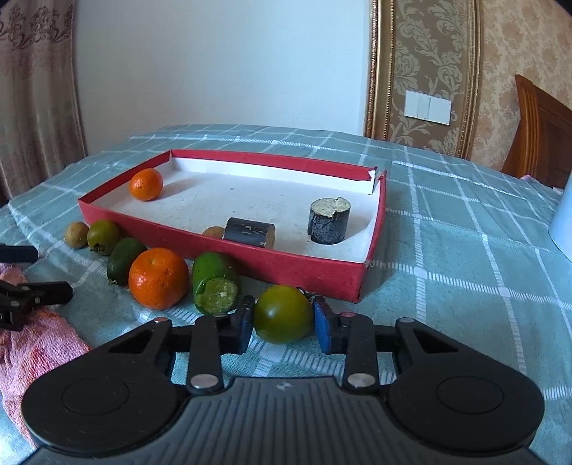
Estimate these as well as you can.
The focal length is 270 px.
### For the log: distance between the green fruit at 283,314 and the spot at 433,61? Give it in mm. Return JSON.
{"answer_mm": 921}

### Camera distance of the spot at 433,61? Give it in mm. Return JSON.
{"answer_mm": 620}

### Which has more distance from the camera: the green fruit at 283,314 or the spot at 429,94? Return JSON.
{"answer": "spot at 429,94"}

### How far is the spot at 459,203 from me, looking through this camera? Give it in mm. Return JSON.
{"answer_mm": 320}

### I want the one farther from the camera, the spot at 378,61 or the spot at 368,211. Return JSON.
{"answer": "spot at 378,61"}

